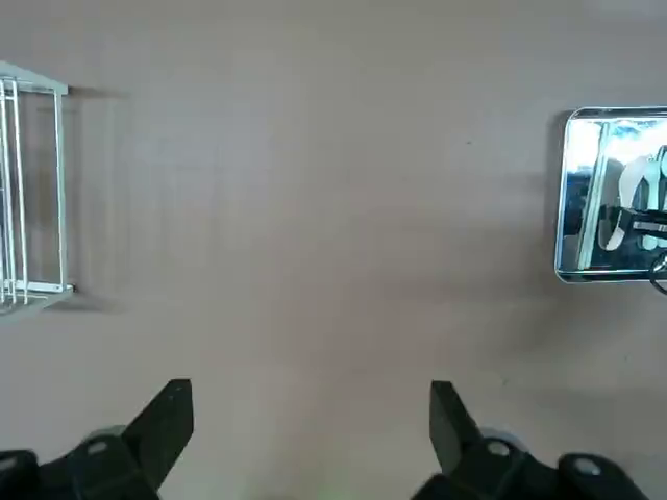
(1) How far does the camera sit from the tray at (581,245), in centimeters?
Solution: roughly 63.0 centimeters
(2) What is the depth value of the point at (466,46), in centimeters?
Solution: roughly 58.6 centimeters
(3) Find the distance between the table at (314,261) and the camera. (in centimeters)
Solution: roughly 63.6 centimeters
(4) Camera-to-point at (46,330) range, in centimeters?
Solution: roughly 64.6 centimeters
